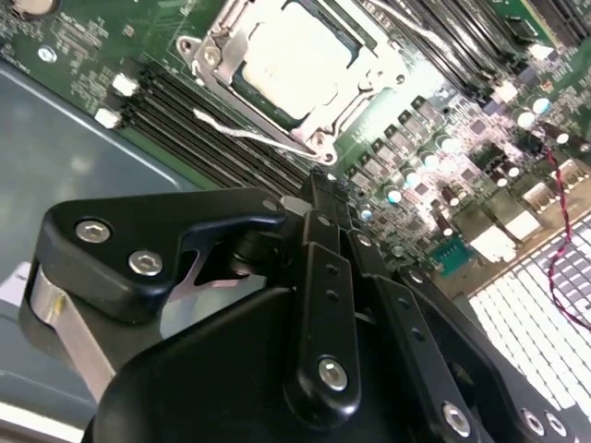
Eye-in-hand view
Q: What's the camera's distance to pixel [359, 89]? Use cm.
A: 18.8 centimetres.
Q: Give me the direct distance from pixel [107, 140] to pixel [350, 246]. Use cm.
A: 15.1 centimetres.
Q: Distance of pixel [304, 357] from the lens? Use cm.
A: 6.3 centimetres.
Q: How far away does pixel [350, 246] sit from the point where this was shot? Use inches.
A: 4.6 inches.
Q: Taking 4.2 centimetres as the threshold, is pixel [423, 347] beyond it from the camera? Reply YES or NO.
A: YES.
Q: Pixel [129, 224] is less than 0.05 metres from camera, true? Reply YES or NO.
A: NO.
